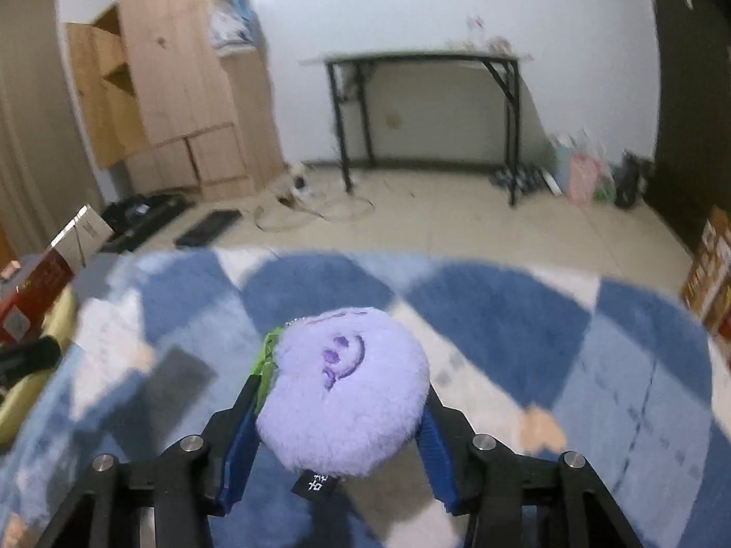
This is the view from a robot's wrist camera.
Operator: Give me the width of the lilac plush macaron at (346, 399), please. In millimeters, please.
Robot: 48mm
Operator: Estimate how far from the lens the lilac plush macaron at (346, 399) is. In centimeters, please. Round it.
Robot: 9cm.
